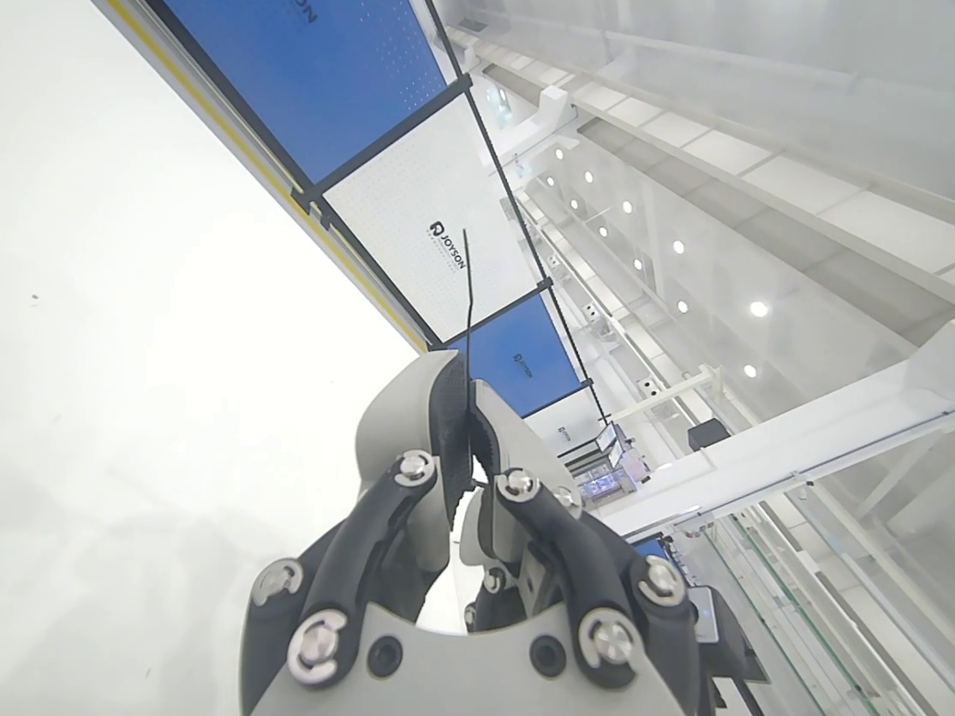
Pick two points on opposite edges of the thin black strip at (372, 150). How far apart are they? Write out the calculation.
Physical size: about 101.9 cm
Endpoints: (304, 202), (470, 78)
Size in the image = sqrt((470 - 304)^2 + (202 - 78)^2) = 207 px
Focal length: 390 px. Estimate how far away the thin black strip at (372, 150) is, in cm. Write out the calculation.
Distance from the camera = focal length * physical size / size in the image = 390 * 101.9 / 207 = 192.0 cm
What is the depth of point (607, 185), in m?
6.71
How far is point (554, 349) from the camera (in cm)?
333.3
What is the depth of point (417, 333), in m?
2.84
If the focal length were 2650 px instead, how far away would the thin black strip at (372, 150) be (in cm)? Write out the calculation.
Distance from the camera = focal length * physical size / size in the image = 2650 * 101.9 / 207 = 1304.5 cm
